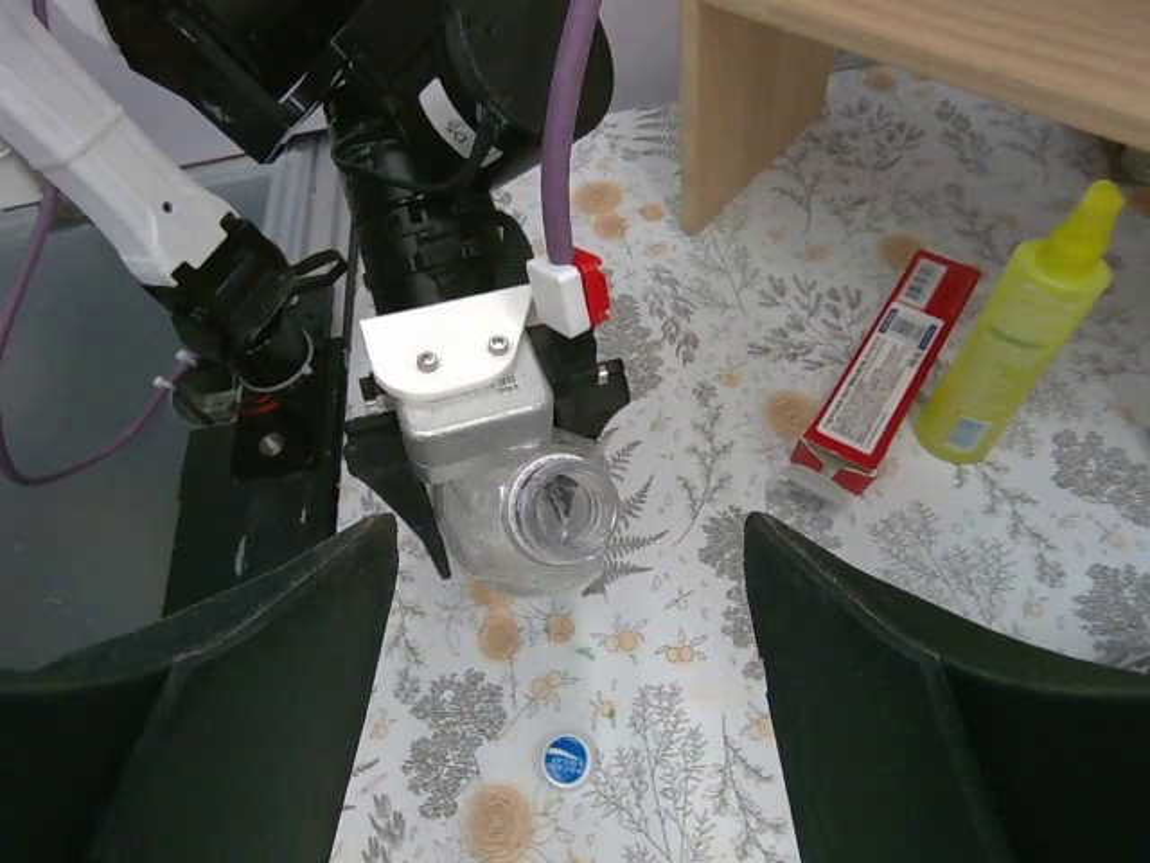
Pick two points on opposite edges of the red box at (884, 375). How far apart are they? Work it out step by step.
Real span ≈ 4.7 cm
Edges: (852, 358), (917, 393)
Apparent span = √((917 − 852)² + (393 − 358)²) = 74 px
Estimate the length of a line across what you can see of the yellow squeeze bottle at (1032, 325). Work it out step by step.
Real span ≈ 4.3 cm
Edges: (993, 297), (1061, 346)
Apparent span = √((1061 − 993)² + (346 − 297)²) = 84 px
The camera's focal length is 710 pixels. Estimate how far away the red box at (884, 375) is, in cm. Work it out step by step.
Depth = focal length × real span / apparent span = 710 × 4.7 / 74 = 45.1 cm
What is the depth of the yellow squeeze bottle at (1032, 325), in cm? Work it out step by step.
Depth = focal length × real span / apparent span = 710 × 4.3 / 84 = 36.3 cm
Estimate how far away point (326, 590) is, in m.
0.11
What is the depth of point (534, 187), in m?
0.66
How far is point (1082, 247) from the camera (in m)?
0.32
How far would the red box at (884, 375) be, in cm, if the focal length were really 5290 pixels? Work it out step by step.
Depth = focal length × real span / apparent span = 5290 × 4.7 / 74 = 336.0 cm
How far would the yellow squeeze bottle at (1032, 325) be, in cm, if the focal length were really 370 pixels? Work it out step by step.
Depth = focal length × real span / apparent span = 370 × 4.3 / 84 = 18.9 cm
